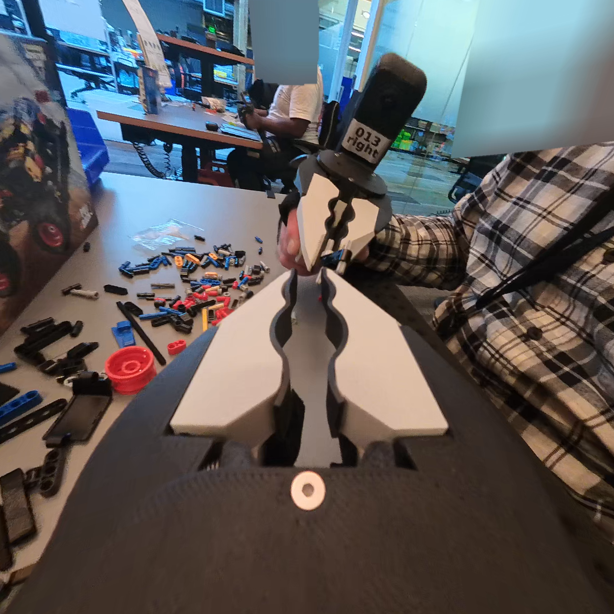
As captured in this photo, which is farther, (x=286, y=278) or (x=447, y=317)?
(x=447, y=317)

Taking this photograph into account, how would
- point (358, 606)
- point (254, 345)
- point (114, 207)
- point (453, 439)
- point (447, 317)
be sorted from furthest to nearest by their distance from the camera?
1. point (114, 207)
2. point (447, 317)
3. point (254, 345)
4. point (453, 439)
5. point (358, 606)

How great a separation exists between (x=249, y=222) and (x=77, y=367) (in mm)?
349

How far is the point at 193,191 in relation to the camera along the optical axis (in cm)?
55.5

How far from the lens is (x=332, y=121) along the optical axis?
1787 millimetres

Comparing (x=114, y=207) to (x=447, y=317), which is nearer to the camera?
(x=447, y=317)

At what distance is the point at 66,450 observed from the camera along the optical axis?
0.173m

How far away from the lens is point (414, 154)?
448.9 cm

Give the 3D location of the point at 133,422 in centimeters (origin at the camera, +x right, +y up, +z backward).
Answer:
(-4.1, -2.7, -6.6)

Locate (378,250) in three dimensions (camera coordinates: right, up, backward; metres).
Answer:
(0.096, 0.076, -0.359)

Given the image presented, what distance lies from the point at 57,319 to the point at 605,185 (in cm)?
47.3

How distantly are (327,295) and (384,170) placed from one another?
486.9 centimetres

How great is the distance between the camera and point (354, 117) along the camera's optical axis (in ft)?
0.778

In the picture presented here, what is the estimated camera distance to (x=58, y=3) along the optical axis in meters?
3.676

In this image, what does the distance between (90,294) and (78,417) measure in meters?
0.135

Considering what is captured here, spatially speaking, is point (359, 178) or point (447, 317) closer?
point (359, 178)

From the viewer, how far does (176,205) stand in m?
0.487

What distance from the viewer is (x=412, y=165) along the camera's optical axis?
4484mm

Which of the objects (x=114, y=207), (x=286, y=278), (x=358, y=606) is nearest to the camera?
(x=358, y=606)

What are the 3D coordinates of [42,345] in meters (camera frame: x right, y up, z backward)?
(-0.211, -0.030, -0.222)

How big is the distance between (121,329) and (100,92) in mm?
5029

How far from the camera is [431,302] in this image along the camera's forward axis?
0.635m

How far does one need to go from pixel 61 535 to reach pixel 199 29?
21.731 ft
